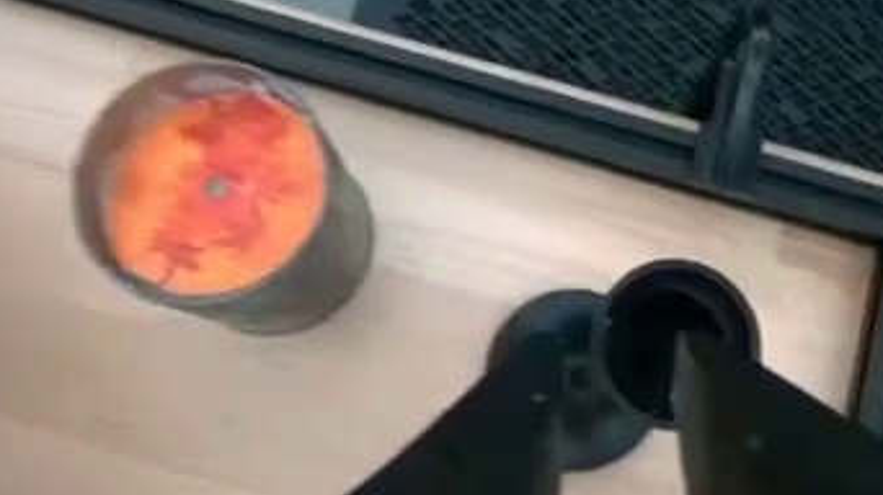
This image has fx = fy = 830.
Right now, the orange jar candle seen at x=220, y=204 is 18.4 centimetres from the gripper tips.
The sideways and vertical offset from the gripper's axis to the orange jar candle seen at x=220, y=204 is 10.7 centimetres left and 2.9 centimetres down.
